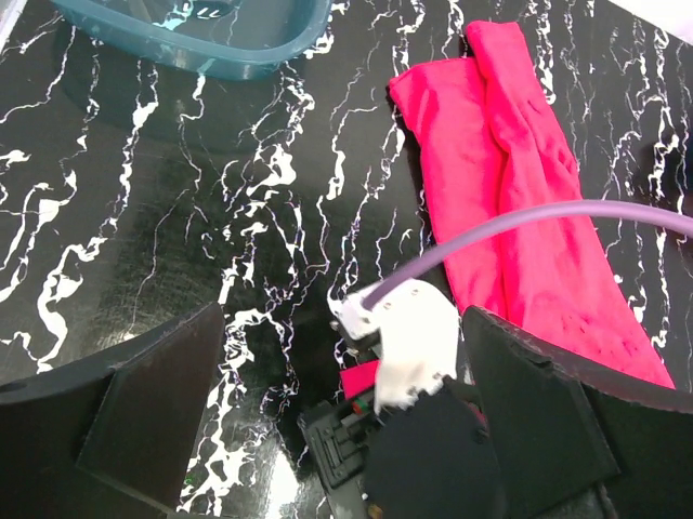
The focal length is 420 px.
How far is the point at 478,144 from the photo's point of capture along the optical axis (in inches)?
17.74

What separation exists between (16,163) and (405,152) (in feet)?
1.099

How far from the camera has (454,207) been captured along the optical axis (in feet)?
1.408

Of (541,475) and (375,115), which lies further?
(375,115)

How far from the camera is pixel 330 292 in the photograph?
1.242 feet

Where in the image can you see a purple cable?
[541, 212]

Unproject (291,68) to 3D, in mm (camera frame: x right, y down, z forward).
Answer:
(-55, -191, 412)

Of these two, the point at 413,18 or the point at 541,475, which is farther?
the point at 413,18

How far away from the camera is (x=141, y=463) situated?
9.1 centimetres

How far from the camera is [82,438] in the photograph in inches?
2.77

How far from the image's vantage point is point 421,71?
0.445 m

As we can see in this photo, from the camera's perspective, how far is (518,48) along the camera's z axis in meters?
0.498

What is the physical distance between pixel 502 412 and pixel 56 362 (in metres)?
0.317

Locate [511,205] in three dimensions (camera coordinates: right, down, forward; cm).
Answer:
(16.8, -5.9, 43.2)

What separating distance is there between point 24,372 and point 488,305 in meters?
0.392

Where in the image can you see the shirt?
(519, 205)

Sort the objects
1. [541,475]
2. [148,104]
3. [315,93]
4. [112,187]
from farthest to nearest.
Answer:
[315,93] > [148,104] > [112,187] > [541,475]

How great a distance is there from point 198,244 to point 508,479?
0.985 feet

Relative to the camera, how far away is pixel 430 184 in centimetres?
42.5
